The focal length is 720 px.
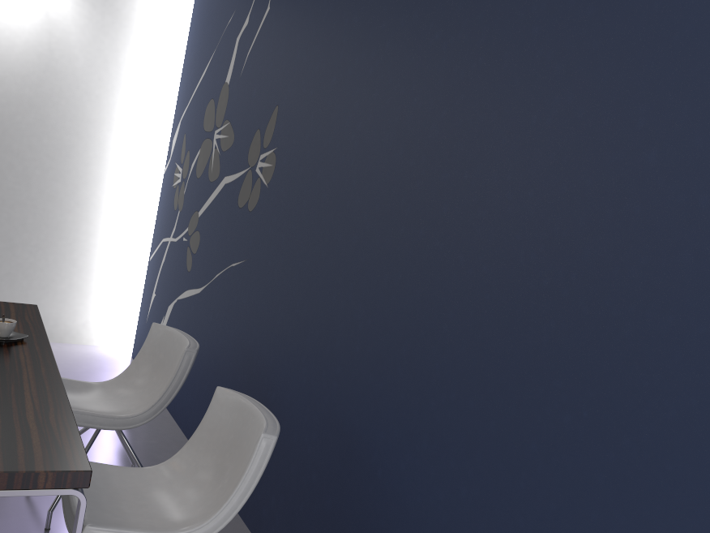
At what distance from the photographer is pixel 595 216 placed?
5.71 ft

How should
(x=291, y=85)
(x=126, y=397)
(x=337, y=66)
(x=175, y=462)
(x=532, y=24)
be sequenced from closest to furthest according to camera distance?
(x=532, y=24) < (x=175, y=462) < (x=337, y=66) < (x=126, y=397) < (x=291, y=85)

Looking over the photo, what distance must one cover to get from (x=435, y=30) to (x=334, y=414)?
147 cm

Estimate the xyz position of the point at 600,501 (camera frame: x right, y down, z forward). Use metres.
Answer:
(0.56, 0.53, 1.62)

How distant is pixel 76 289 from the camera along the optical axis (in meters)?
6.02

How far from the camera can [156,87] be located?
6043 mm

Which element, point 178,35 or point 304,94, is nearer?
point 304,94

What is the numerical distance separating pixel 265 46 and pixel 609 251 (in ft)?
9.56

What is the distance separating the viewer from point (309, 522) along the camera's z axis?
2855 millimetres

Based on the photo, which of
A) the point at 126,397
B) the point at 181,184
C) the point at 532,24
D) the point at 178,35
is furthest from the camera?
the point at 178,35

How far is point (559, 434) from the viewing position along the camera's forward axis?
176 cm

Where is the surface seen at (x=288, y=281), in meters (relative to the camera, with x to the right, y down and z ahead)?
(-0.31, 0.07, 3.35)

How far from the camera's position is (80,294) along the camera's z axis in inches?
238

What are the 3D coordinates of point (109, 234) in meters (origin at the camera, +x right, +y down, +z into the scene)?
(-2.05, -0.27, 6.07)

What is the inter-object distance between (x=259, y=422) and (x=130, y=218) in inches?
162

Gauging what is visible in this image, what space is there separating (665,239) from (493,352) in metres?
0.62

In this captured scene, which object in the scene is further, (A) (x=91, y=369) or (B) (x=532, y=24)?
(A) (x=91, y=369)

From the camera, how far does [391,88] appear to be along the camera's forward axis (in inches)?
107

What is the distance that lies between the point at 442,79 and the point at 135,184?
425 centimetres

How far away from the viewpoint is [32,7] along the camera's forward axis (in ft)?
18.2

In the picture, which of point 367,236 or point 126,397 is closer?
point 367,236

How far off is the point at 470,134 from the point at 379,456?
112 centimetres

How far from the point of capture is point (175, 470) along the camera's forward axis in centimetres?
263
